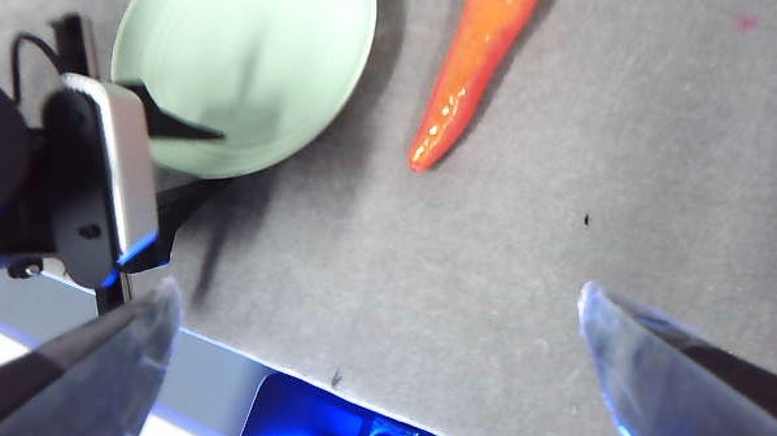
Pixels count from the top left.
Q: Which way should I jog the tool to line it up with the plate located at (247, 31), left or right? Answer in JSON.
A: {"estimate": "left"}
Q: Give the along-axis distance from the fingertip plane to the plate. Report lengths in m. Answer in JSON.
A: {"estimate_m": 0.311}
